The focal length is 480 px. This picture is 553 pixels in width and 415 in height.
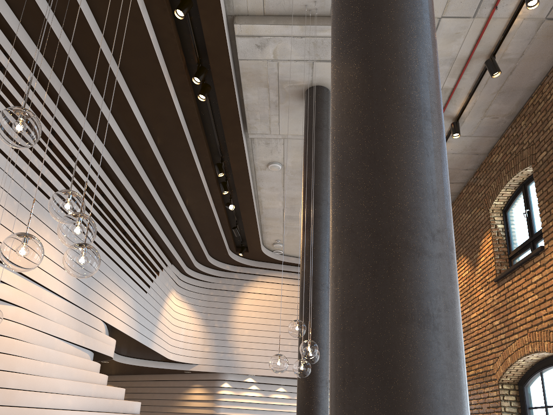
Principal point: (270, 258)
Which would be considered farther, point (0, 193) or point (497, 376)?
point (497, 376)

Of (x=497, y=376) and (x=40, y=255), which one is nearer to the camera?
(x=40, y=255)

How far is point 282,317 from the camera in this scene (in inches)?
548

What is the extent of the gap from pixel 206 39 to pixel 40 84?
211 centimetres

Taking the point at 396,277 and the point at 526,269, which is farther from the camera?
the point at 526,269

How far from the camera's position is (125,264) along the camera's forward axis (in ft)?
28.9

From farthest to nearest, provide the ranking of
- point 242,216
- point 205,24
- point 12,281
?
point 242,216
point 205,24
point 12,281

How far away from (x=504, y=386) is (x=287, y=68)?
607cm

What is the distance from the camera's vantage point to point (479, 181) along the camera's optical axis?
8.96m

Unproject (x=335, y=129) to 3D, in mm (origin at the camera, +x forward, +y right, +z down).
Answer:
(1575, 212, -429)

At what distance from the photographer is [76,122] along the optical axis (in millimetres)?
6645

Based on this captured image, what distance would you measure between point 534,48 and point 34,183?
653 cm

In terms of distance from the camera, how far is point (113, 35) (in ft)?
19.1

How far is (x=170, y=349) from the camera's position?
1234cm

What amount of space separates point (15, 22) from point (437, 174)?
17.9 feet

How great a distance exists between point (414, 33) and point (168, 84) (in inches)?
224

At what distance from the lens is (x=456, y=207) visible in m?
10.2

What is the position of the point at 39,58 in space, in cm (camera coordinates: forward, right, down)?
(559, -272, -235)

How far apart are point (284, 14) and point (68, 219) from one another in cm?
482

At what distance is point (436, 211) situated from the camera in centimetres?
135

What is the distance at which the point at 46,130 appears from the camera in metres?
5.99

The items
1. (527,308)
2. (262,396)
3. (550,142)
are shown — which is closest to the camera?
(550,142)

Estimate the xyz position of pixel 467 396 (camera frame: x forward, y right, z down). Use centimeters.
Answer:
(125, 52, 36)
